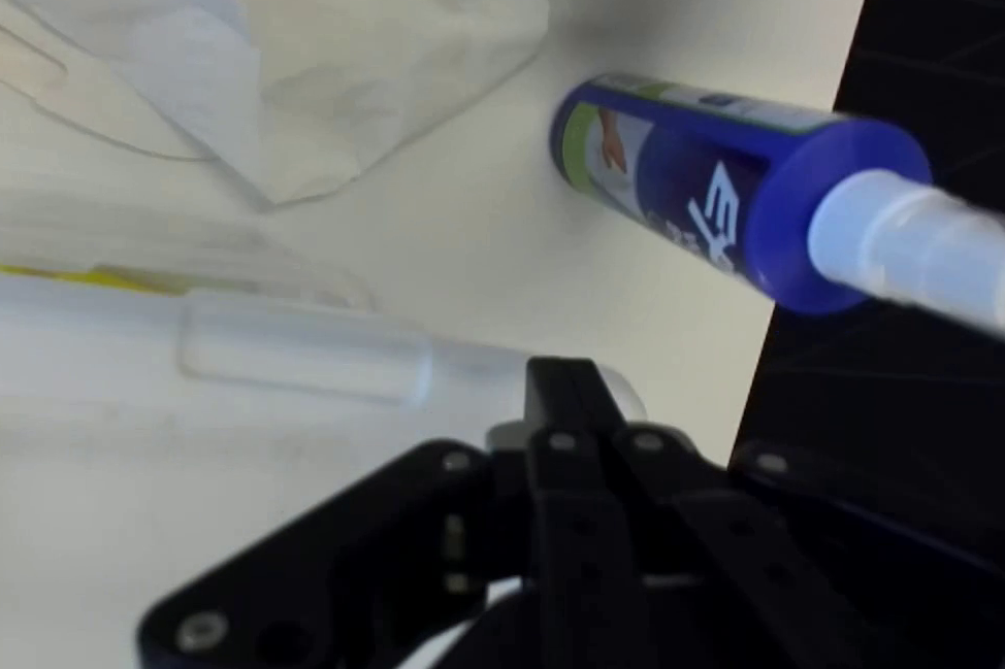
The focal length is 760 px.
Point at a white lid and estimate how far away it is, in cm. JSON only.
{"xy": [932, 254], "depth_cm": 16.2}
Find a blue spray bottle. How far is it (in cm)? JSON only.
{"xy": [780, 187], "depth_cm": 18.4}
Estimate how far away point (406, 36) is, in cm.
26.7
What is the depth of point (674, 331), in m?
0.352
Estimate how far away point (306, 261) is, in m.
0.300
